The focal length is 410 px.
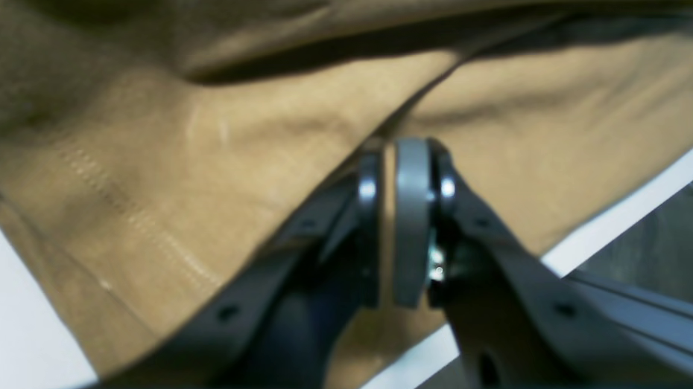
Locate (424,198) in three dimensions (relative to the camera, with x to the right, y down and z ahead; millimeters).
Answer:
(18, 1, 93)

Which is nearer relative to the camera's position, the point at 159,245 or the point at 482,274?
the point at 482,274

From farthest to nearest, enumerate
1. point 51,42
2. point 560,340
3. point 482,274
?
1. point 51,42
2. point 482,274
3. point 560,340

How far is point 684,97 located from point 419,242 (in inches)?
9.30

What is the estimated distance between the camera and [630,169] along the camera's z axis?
0.669 feet

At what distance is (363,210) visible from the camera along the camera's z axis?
0.096m

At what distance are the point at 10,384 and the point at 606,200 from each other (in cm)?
25.3

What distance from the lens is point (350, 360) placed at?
0.166 meters

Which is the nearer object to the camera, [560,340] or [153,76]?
[560,340]

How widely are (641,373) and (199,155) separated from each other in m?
0.134

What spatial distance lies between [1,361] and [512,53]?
21.5cm

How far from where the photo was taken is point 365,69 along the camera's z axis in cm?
15.5

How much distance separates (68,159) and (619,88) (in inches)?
9.57

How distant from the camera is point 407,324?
171 mm

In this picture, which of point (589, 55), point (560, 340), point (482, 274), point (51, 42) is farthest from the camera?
point (589, 55)

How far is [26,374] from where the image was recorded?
13.5 cm

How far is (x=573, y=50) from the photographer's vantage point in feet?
0.608

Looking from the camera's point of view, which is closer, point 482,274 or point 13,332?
point 482,274

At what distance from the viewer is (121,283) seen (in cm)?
13.8

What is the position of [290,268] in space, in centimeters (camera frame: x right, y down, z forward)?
(-1.0, 1.3, 7.5)

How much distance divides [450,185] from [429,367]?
0.117 metres

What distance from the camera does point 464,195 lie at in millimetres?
96

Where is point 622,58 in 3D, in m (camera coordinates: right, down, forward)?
(0.147, -0.073, 0.195)
